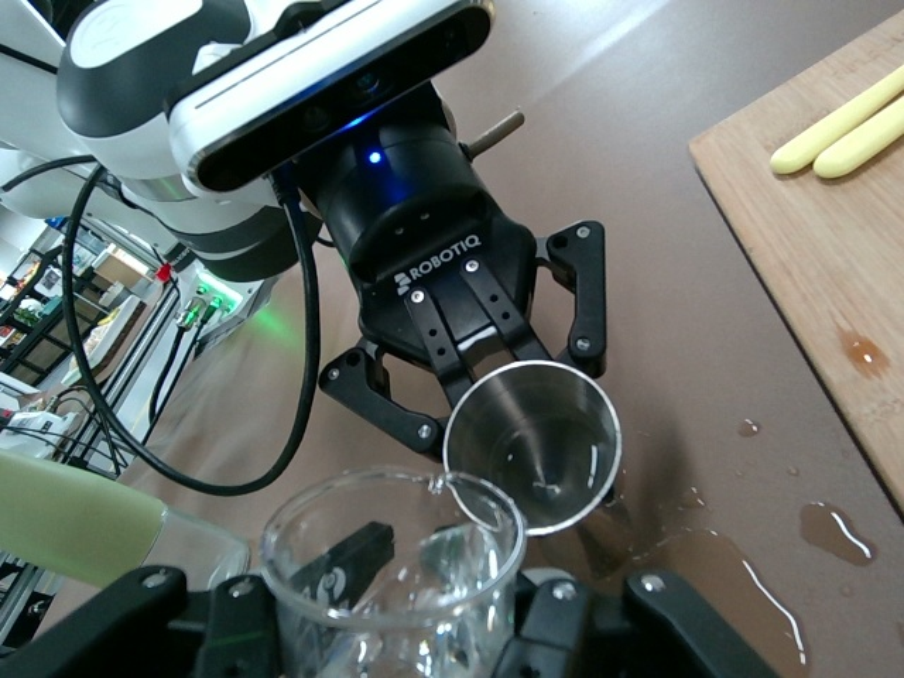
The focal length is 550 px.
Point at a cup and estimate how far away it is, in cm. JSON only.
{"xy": [390, 579], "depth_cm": 13.5}
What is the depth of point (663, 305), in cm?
32.9
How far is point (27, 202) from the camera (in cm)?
66.0
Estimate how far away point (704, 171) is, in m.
0.348
